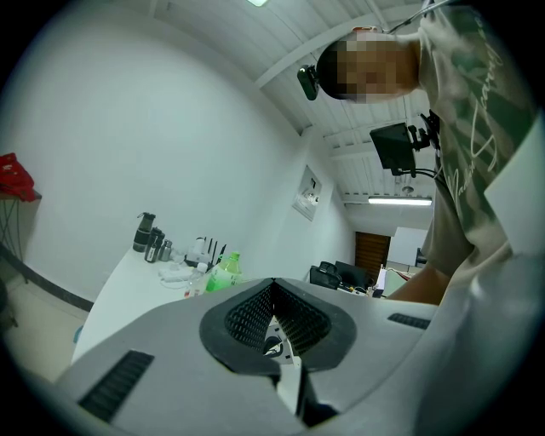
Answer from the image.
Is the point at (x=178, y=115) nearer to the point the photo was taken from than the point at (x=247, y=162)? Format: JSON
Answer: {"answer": true}
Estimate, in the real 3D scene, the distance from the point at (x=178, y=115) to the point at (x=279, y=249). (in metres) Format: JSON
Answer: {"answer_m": 1.53}
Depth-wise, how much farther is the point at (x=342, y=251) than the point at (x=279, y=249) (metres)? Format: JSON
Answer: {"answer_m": 2.12}
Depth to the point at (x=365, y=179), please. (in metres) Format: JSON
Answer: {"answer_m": 2.36}
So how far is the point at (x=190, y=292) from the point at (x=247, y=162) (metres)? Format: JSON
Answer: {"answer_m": 1.19}
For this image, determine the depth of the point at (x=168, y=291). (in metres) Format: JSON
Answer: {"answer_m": 0.43}
